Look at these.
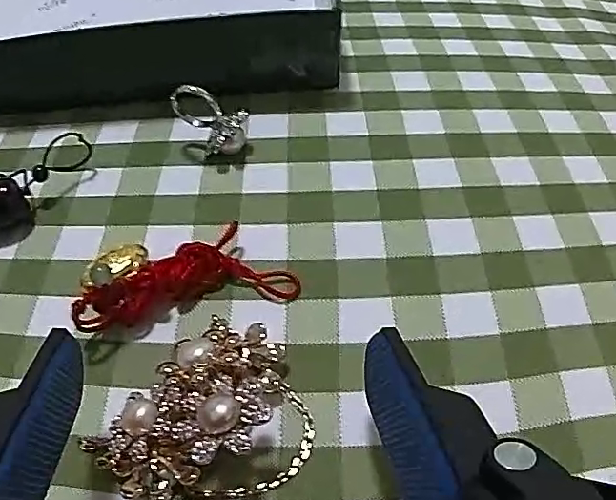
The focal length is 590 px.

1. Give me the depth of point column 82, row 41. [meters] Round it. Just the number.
0.20
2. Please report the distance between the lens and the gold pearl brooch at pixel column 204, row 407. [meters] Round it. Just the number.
0.12
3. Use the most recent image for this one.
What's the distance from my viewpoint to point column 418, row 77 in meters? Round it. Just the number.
0.24
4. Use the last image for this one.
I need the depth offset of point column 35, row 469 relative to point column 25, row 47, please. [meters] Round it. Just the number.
-0.12
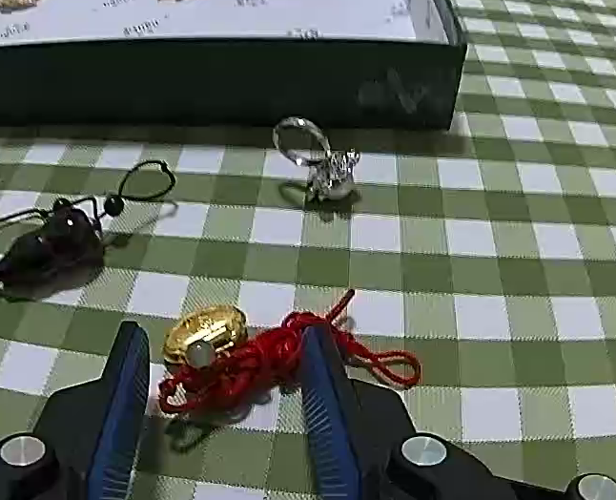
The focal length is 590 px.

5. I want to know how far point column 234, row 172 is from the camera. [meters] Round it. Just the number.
0.19
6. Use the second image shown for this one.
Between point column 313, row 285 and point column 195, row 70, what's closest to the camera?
point column 313, row 285
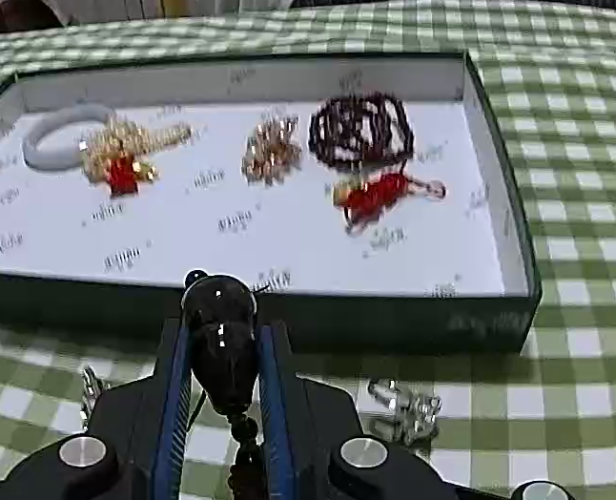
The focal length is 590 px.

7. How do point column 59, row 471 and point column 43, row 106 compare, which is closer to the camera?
point column 59, row 471
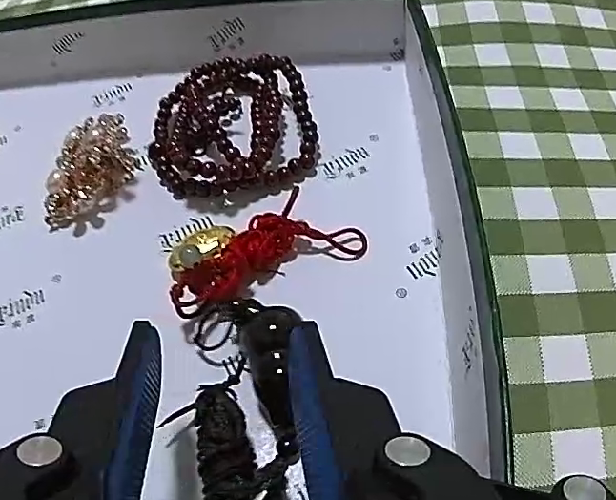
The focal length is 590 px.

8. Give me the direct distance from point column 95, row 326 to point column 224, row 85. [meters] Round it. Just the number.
0.11
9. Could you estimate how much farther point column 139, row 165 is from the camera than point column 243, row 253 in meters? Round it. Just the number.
0.04
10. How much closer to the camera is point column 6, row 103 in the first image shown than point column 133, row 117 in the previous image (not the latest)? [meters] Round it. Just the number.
0.17
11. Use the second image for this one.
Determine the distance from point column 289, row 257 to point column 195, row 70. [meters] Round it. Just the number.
0.07
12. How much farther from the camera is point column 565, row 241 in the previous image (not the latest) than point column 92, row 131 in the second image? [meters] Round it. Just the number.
0.07
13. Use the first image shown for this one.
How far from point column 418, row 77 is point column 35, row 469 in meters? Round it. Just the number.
0.21
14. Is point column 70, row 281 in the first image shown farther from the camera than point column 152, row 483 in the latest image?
Yes.
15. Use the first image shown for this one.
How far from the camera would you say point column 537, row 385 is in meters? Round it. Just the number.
0.14
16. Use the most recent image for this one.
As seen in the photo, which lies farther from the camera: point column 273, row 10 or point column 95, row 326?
point column 273, row 10
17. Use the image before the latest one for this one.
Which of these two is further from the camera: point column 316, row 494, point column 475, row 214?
point column 475, row 214
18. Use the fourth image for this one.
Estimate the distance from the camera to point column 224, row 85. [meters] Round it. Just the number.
0.22
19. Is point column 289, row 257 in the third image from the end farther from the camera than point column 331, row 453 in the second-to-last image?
Yes.
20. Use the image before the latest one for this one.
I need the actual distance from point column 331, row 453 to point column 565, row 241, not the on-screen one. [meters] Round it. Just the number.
0.23
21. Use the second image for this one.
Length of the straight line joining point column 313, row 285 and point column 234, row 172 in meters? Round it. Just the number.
0.05
